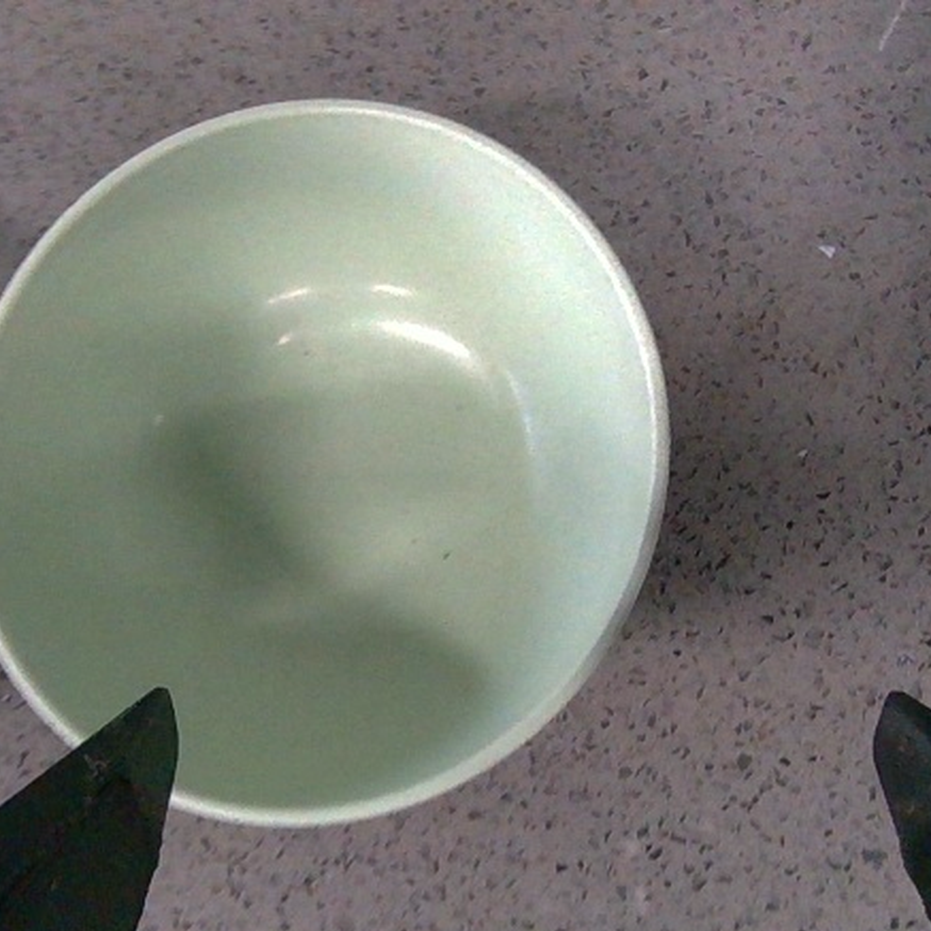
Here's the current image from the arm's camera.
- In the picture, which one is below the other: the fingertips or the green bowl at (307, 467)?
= the fingertips
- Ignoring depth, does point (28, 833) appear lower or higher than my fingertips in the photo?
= lower
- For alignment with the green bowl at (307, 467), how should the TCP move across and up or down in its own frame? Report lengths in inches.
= 1.6 left, then 0.9 down
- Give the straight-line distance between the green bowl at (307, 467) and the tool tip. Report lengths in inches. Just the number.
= 4.7
